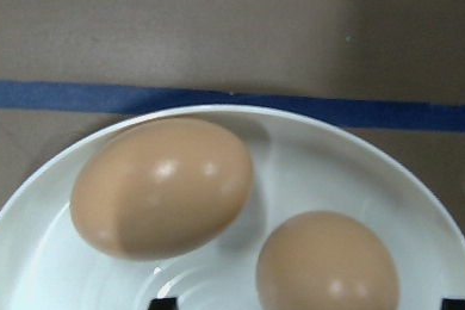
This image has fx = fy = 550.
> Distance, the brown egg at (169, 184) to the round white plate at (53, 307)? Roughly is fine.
81 mm
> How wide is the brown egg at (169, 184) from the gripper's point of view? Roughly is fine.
39 mm
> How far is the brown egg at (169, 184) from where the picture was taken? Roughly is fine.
157 mm
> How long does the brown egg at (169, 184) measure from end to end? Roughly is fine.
56 mm
